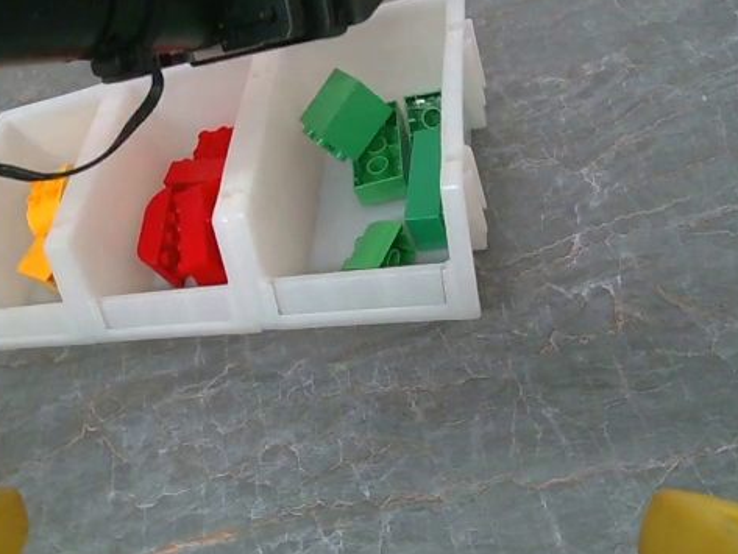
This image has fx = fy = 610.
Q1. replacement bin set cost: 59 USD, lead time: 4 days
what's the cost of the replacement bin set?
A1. 59 USD

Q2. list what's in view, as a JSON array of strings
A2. ["white bins", "yellow-orange toy blocks", "red toy blocks", "green toy blocks", "gray veined surface", "black device", "black cable", "yellow gripper tips"]

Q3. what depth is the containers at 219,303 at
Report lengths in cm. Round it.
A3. 34

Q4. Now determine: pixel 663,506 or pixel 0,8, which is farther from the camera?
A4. pixel 0,8

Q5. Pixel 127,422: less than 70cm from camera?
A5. yes

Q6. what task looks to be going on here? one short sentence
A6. Toy building blocks seem to be getting sorted into bins by color.

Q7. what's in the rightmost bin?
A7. green toy building blocks

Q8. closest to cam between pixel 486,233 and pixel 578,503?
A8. pixel 578,503

